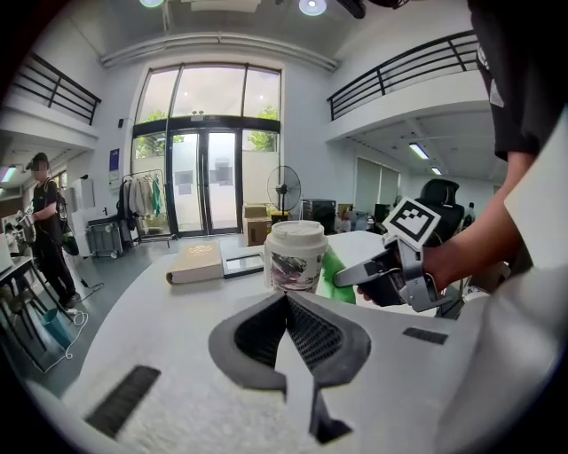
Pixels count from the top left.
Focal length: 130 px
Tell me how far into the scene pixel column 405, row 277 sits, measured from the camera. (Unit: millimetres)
Roughly 139 mm
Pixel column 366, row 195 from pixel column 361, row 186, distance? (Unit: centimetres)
Roughly 41.6 cm
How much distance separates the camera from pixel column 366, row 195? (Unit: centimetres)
Roughly 405.7 cm
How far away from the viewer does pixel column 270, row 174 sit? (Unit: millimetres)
Roughly 3045 mm
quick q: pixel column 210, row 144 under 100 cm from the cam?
No
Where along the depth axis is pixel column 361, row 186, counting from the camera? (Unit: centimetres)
Roughly 389.2 cm
